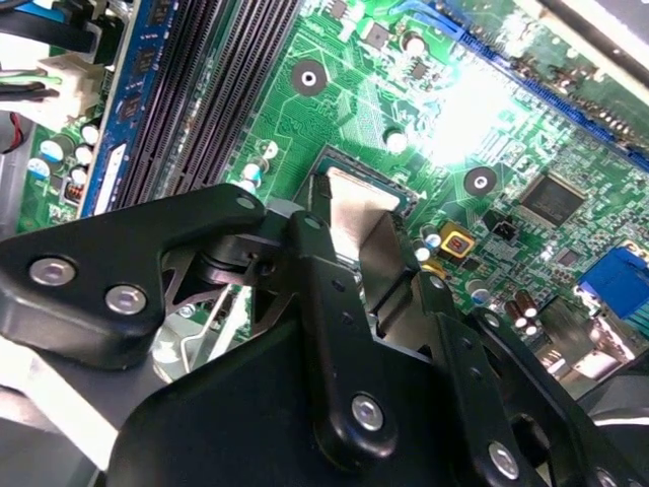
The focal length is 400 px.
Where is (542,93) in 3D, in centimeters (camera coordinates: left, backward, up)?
(-7.2, -13.1, 4.8)

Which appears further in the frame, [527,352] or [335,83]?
[335,83]

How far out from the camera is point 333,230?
161 mm

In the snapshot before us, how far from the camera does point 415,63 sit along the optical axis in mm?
134

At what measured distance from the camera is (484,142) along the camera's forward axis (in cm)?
14.7

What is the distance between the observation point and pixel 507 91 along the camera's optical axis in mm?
138

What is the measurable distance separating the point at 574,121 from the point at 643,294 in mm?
71

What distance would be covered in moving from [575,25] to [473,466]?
2.95 inches

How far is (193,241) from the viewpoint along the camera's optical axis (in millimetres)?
91

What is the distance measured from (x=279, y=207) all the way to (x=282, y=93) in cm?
4.5

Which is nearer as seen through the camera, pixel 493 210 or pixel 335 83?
pixel 335 83

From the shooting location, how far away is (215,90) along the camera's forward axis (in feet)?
0.455

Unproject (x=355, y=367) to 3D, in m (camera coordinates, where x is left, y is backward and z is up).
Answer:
(-0.006, -0.071, -0.022)

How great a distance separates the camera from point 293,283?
95mm

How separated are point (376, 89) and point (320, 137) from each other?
0.085 ft

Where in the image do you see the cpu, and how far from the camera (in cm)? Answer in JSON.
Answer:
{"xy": [361, 207], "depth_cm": 15.7}

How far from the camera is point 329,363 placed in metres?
0.069
